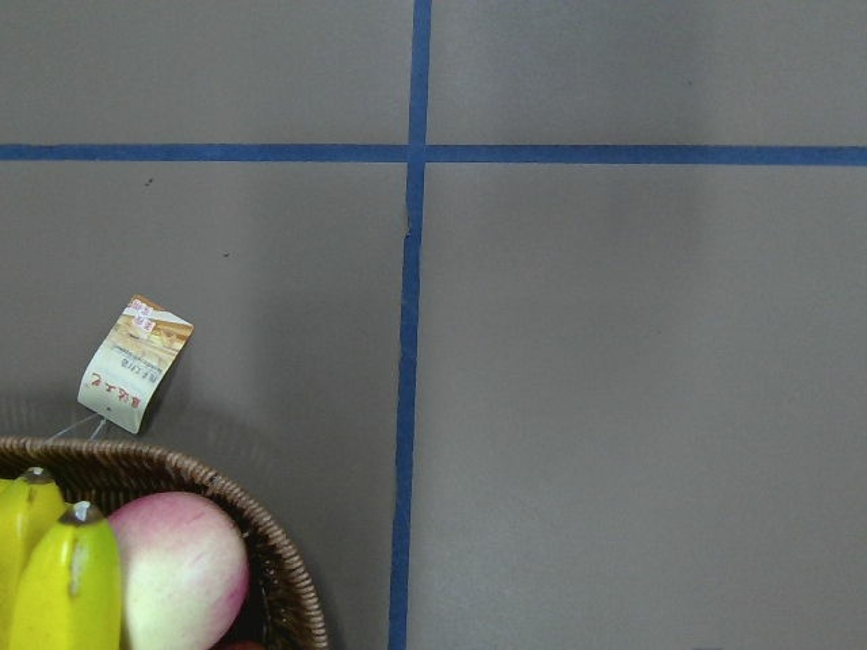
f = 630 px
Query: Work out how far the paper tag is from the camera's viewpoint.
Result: Around 37 cm.
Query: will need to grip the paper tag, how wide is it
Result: Around 4 cm.
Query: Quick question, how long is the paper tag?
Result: Around 7 cm.
